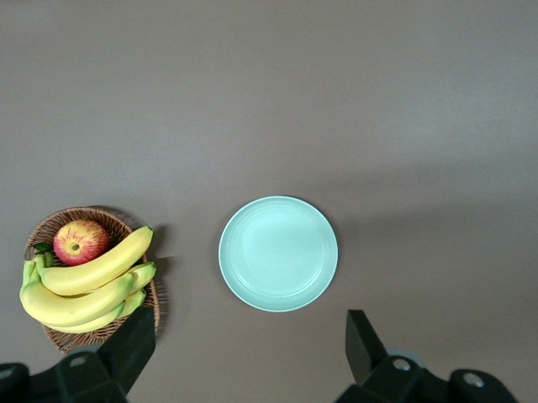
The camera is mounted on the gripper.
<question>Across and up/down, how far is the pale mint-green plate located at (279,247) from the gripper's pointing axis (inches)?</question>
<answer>0.9 right / 1.8 down</answer>
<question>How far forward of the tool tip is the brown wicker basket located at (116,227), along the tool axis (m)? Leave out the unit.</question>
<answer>0.370</answer>
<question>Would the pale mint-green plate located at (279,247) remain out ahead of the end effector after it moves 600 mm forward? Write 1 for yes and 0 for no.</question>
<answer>0</answer>
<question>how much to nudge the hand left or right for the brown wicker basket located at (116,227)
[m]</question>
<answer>0.246 left</answer>
